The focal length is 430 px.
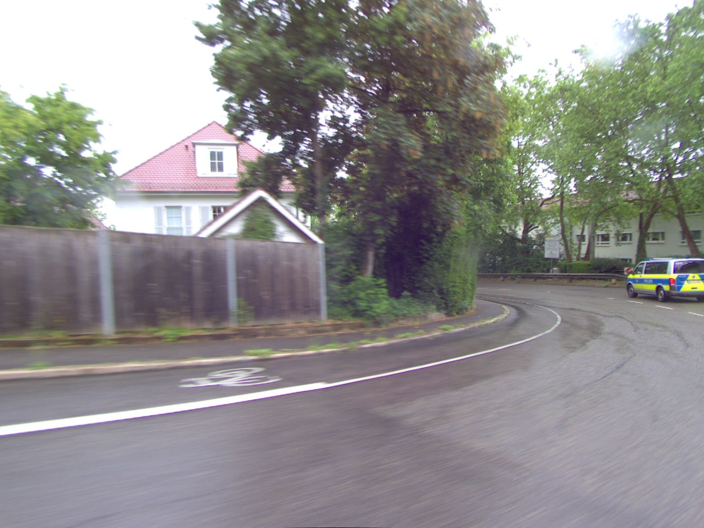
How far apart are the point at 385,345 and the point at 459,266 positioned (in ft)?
23.2

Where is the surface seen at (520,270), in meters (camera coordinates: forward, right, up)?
(40.94, 15.72, -0.62)

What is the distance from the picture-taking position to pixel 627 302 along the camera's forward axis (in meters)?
20.1

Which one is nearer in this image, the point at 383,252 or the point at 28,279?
the point at 28,279

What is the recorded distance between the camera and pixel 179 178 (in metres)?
22.1

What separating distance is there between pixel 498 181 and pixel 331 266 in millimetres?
8802

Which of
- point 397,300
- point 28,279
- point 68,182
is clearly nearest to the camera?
point 28,279

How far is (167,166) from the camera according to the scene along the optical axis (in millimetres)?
22434

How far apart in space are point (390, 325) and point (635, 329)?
6591 mm

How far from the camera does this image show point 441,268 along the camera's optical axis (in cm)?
1423

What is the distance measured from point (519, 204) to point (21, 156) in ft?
120

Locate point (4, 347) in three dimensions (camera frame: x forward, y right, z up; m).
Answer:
(6.60, -5.42, -1.25)

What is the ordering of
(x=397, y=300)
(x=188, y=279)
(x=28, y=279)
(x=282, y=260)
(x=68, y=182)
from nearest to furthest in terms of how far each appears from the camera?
(x=28, y=279), (x=188, y=279), (x=282, y=260), (x=397, y=300), (x=68, y=182)

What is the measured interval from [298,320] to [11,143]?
11.0m

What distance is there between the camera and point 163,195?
872 inches

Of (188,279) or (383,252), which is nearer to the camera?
(188,279)

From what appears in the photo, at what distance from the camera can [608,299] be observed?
21740mm

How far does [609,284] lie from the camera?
98.6 ft

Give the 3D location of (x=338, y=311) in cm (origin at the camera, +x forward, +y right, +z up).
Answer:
(1099, -36, -117)

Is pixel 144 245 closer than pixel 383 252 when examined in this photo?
Yes

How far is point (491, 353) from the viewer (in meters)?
8.30

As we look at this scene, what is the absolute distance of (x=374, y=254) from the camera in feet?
45.8

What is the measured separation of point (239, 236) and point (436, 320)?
6.39m
